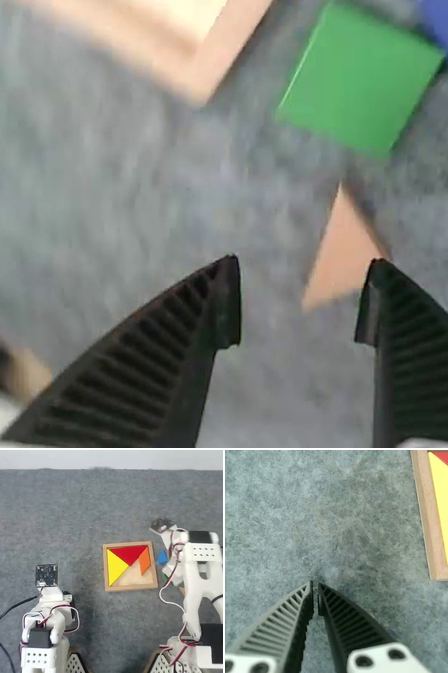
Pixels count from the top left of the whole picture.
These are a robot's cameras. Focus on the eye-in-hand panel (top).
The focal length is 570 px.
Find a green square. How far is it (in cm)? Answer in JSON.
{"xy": [359, 77], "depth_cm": 15.4}
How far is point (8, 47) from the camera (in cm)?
16.1
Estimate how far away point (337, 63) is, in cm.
15.3
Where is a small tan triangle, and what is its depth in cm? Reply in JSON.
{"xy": [341, 252], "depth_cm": 17.9}
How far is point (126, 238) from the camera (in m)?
0.189
